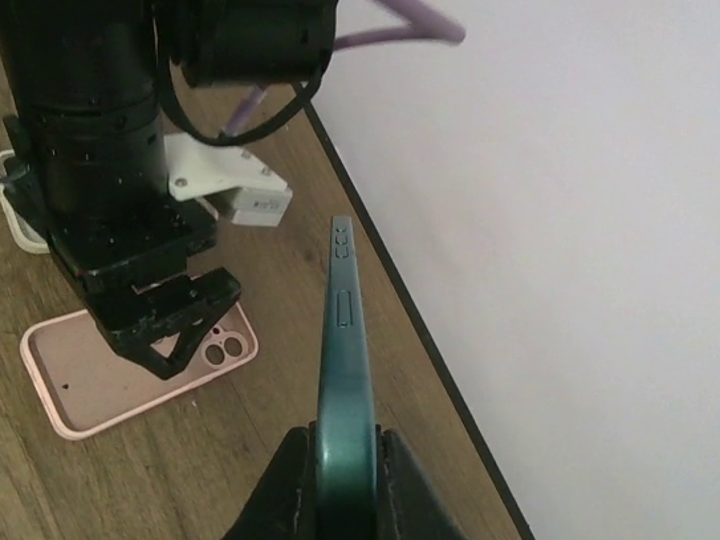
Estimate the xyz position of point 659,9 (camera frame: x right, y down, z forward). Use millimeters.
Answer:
(221, -191, 385)

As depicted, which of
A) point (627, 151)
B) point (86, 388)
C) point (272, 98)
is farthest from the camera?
point (272, 98)

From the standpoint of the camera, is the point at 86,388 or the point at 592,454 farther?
the point at 592,454

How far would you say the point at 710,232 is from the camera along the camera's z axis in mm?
396

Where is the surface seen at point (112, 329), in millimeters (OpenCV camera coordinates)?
(-107, 26, 219)

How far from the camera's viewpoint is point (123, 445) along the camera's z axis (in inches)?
12.60

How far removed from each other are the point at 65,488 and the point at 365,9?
513 mm

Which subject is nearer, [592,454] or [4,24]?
[4,24]

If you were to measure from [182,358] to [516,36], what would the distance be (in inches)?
15.21

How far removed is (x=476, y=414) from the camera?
0.571 meters

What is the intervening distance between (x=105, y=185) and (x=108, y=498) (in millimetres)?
197

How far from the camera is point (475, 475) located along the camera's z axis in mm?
515

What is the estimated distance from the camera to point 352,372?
0.091 m

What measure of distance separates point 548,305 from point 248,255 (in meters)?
0.281

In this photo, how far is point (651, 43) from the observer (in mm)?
393

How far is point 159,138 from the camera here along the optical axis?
0.754ft

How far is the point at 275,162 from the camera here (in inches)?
20.45

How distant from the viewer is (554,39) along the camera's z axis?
1.430 ft

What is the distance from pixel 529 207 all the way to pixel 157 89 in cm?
36.1

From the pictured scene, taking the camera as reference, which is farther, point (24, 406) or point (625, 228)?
point (625, 228)

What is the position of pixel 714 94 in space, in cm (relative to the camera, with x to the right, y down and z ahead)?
(25.4, -12.5, 37.6)

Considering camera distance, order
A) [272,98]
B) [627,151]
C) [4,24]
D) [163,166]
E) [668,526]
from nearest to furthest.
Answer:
[4,24] → [163,166] → [627,151] → [668,526] → [272,98]

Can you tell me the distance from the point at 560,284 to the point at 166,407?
352 millimetres
